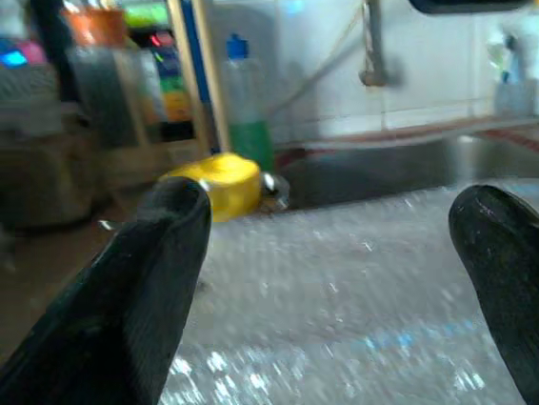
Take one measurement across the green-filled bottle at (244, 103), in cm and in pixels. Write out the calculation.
Actual span ≈ 5.0 cm
Endpoints: (227, 106), (261, 101)
Span in the image = √((261 - 227)² + (106 - 101)²) = 34 px
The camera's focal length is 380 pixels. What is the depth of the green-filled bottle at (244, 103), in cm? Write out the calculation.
Depth = focal length × actual span / span in the image = 380 × 5.0 / 34 = 55.9 cm
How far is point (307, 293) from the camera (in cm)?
27.5
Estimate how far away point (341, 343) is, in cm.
23.5
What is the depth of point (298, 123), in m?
0.77
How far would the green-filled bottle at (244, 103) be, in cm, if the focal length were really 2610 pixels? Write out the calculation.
Depth = focal length × actual span / span in the image = 2610 × 5.0 / 34 = 383.8 cm
